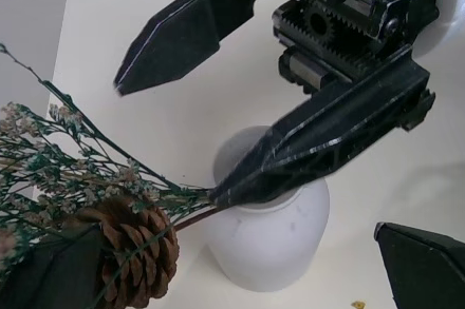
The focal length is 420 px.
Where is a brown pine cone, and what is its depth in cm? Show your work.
Pixel: (137, 278)
Edges: (121, 197), (139, 308)
Size in the image = √((139 − 121)² + (308 − 197)²) = 112 px
Physical size ≈ 3.5 cm
Distance = focal length × physical size ÷ size in the image = 420 × 3.5 ÷ 112 = 13.1 cm
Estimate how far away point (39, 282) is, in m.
0.069
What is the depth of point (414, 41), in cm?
13.4
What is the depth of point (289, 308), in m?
0.298
